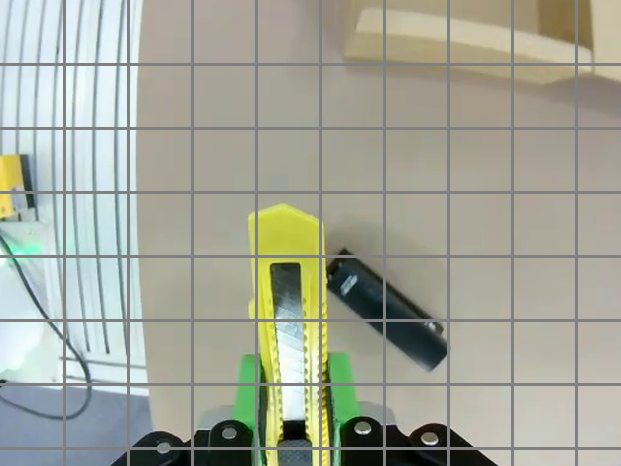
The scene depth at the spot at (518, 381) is 39 cm.
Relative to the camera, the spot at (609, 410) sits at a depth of 40 cm.
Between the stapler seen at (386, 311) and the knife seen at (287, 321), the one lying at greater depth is the stapler.
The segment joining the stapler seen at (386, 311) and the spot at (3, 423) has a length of 173 cm.
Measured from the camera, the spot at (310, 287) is 13 cm away.
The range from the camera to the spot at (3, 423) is 129 cm.
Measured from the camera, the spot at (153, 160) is 35 cm away.
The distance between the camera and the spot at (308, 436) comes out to 13 cm.
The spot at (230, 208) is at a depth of 36 cm.
